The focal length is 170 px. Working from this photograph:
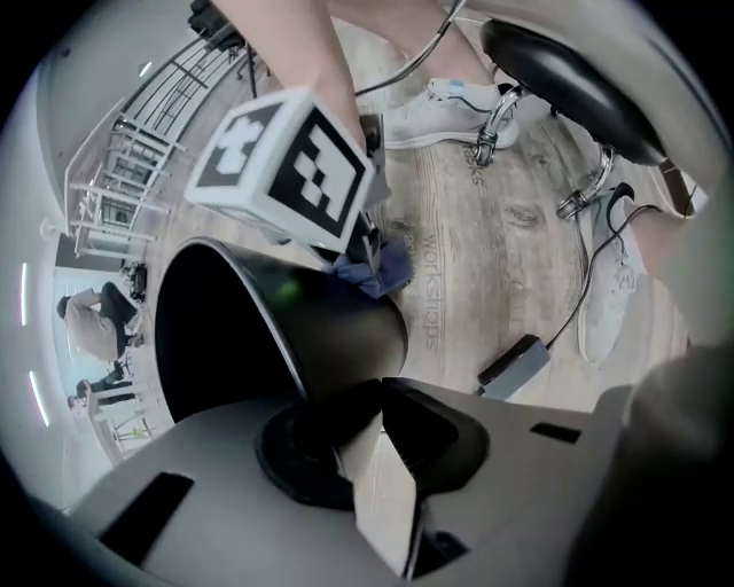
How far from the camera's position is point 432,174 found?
0.278 m

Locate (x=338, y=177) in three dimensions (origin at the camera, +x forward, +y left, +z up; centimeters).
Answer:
(8.3, 1.6, 6.2)

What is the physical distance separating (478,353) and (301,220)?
30.4 centimetres

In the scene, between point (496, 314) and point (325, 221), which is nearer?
point (325, 221)

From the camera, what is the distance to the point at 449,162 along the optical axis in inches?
10.60

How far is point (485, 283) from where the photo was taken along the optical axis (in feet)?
0.818

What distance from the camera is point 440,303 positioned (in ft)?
0.883

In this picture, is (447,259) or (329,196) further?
(447,259)

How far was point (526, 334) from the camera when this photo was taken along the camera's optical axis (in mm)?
222

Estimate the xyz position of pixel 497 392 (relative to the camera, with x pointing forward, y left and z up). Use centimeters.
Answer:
(20.6, -19.6, -15.3)

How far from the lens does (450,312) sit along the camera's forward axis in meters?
0.264

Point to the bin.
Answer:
(332, 334)

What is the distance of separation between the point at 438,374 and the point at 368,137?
338 millimetres

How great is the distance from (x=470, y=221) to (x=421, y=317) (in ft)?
0.605

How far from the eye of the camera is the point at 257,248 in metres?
0.392

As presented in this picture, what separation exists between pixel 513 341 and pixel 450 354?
110 millimetres

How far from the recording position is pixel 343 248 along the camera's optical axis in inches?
4.17

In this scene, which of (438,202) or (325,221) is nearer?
(325,221)
